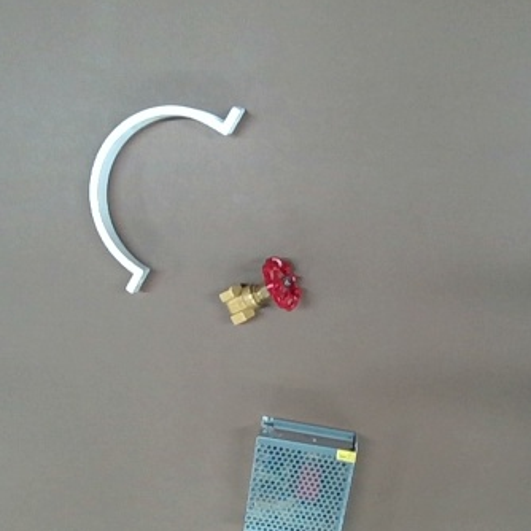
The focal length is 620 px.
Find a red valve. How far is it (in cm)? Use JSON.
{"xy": [279, 272], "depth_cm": 56.4}
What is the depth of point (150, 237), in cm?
59.8
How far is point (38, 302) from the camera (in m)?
0.620
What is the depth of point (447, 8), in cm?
53.6
